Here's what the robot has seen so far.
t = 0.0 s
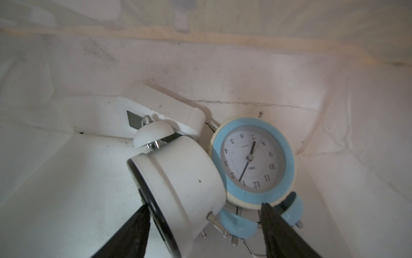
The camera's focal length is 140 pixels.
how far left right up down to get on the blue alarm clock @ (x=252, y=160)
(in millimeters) Right by 44 mm, up by 2 mm.
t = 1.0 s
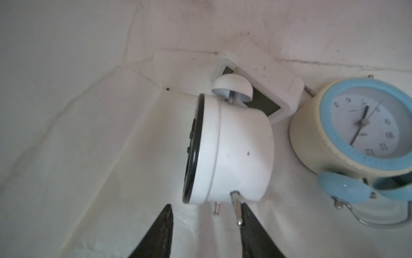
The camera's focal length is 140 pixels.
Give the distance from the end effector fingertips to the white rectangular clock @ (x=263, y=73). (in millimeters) 105 mm.
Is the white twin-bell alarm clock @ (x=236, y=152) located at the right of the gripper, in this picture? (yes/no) Yes.
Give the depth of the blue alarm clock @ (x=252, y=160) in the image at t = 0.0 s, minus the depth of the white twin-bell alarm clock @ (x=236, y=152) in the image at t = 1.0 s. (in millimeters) 48 mm.
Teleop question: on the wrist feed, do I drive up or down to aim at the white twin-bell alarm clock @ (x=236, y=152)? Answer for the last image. Up.
